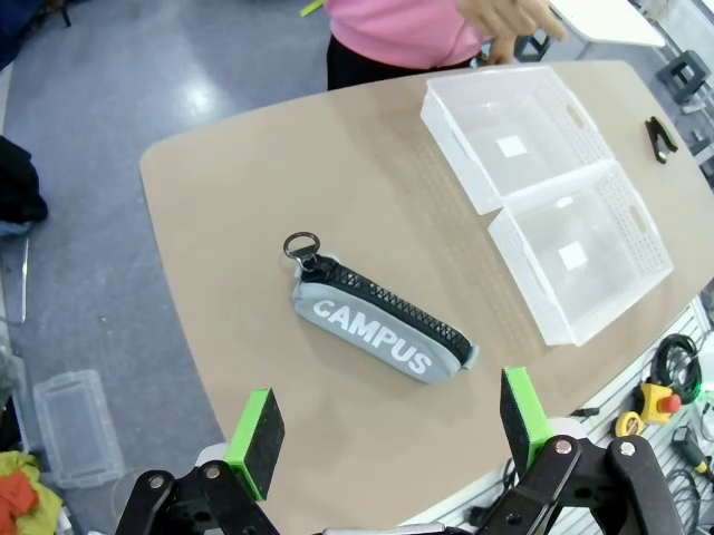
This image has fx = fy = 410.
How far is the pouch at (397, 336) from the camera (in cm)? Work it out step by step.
Physical span ≈ 20.4 cm
Edge pixels: (298, 269), (454, 374)
Span in pixels = sqrt((454 - 298)^2 + (374 - 269)^2) = 188 px
Distance from the camera = focal length * physical span / span in pixels = 410 * 20.4 / 188 = 44.5 cm
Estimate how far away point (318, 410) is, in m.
0.455
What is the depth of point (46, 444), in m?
1.059
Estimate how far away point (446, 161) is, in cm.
59.5
